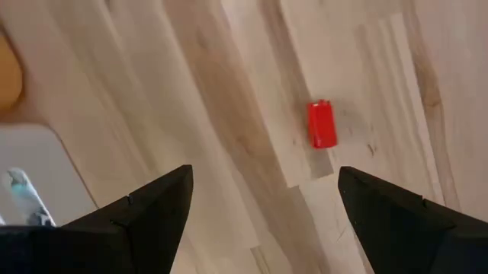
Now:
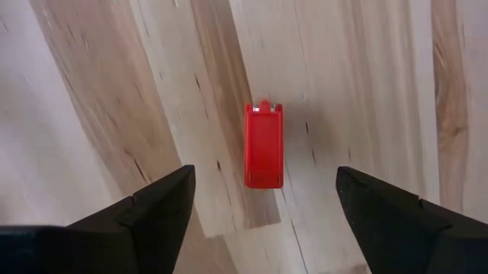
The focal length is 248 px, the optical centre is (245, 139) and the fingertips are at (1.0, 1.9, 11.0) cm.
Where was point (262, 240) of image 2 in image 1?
[323, 186]
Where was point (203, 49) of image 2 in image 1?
[281, 76]
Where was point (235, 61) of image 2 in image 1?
[300, 80]
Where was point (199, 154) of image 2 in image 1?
[282, 136]
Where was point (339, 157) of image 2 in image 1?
[365, 130]
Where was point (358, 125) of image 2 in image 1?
[375, 109]
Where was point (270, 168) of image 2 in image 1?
[328, 140]
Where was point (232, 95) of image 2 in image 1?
[299, 99]
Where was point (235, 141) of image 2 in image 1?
[302, 126]
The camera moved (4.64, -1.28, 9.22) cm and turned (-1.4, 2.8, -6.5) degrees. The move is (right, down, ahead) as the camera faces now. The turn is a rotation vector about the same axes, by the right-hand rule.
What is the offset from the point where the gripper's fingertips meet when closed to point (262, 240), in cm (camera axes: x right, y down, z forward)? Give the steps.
Same point in image 1: (323, 186)
Lens distortion: small
Without the rotation = (323, 186) rotated by (1.4, -2.8, 6.5) degrees = (304, 187)
Shift in y = 187 - 240 = -53 px
Pixels from centre = 187 - 139 = 48 px
Depth = (focal length * move down - pixels from centre * move ahead) / shift = (248 * (-1.28) - 48 * 9.22) / (-53) = (-317.44 - 442.56) / (-53) = -760 / (-53) = 14.3 cm
Right of the camera = (x - centre x) * depth / focal length = (262 - 245) * 14.3 / 248 = 1.0 cm
Down from the camera = (y - centre y) * depth / focal length = (240 - 139) * 14.3 / 248 = 5.8 cm
From the fingertips = (right, down, depth) - fingertips = (1.0, 5.8, 14.3) - (1.0, 1.9, 11.0) = (0.0, 3.9, 3.3) cm
If I closed now, would that point be between the fingertips? no
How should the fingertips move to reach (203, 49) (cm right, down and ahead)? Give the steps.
Same point in image 1: (281, 76)
Lens distortion: small
Without the rotation = (281, 76) rotated by (1.4, -2.8, 6.5) degrees = (276, 74)
Shift in x = 276 - 203 = 73 px
Pixels from centre = 276 - 245 = 31 px
Depth = (focal length * move right - pixels from centre * move ahead) / shift = (248 * 4.64 - 31 * 9.22) / 73 = (1150.72 - 285.82) / 73 = 864.9 / 73 = 11.8 cm
Right of the camera = (x - centre x) * depth / focal length = (203 - 245) * 11.8 / 248 = -2.0 cm
Down from the camera = (y - centre y) * depth / focal length = (49 - 139) * 11.8 / 248 = -4.3 cm
From the fingertips = (right, down, depth) - fingertips = (-2.0, -4.3, 11.8) - (1.0, 1.9, 11.0) = (-3.0, -6.2, 0.8) cm
If I closed now, would that point be between the fingertips? no
